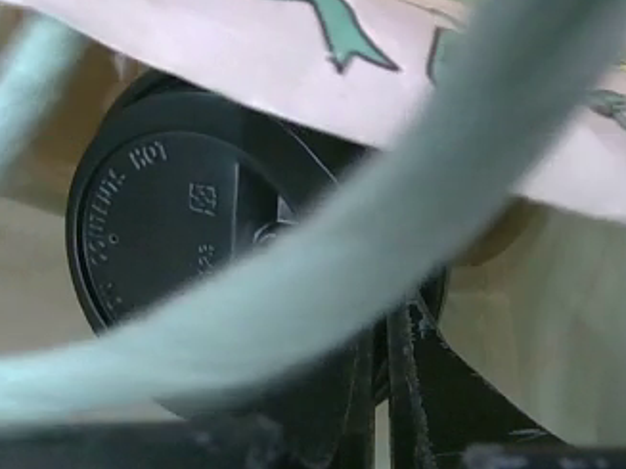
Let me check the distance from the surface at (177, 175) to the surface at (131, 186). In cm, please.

1.2 centimetres.

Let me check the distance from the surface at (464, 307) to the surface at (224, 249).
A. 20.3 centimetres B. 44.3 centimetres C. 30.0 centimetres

A

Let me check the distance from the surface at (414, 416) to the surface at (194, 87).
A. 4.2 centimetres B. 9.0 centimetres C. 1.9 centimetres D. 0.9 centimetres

B

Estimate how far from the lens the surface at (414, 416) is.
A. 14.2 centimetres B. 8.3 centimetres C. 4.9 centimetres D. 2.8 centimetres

B

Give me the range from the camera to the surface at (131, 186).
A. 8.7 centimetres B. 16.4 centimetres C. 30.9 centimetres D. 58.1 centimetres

B

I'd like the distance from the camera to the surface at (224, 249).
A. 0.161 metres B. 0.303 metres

A

